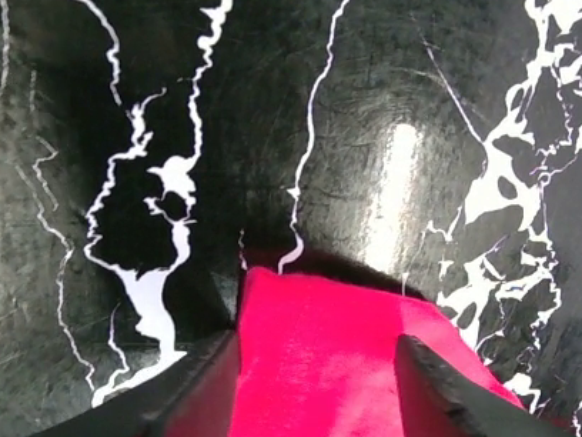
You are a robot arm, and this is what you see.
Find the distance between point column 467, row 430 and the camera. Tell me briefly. 78 millimetres, roughly.
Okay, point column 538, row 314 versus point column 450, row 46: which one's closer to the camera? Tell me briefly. It's point column 450, row 46.
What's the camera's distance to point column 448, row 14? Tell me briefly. I'd estimate 135 millimetres.
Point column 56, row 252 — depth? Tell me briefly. 128 millimetres from the camera.
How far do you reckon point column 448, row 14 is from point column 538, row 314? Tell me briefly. About 106 millimetres, straight-line.
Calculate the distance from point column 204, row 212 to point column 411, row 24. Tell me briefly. My estimate is 66 millimetres.
